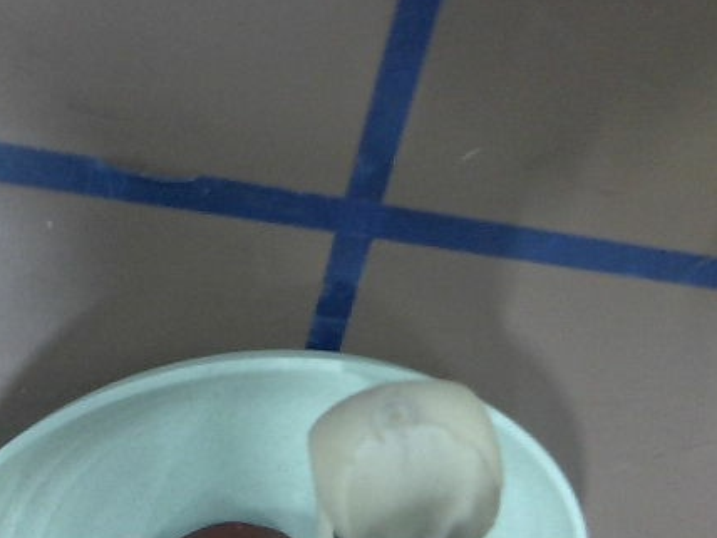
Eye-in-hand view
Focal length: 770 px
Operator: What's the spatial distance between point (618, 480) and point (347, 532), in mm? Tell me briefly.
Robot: The Euclidean distance from point (618, 480) to point (347, 532) measures 150 mm.
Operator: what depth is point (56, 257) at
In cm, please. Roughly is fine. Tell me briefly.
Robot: The camera is separated from point (56, 257) by 19 cm.
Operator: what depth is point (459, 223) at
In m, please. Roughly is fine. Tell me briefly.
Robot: In camera coordinates, point (459, 223) has a depth of 0.20 m.
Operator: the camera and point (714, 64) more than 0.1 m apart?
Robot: Yes.
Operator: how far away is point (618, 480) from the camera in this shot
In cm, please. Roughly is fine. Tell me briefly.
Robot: From the lens, point (618, 480) is about 26 cm away.
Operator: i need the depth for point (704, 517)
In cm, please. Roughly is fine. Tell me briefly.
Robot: In camera coordinates, point (704, 517) has a depth of 27 cm.
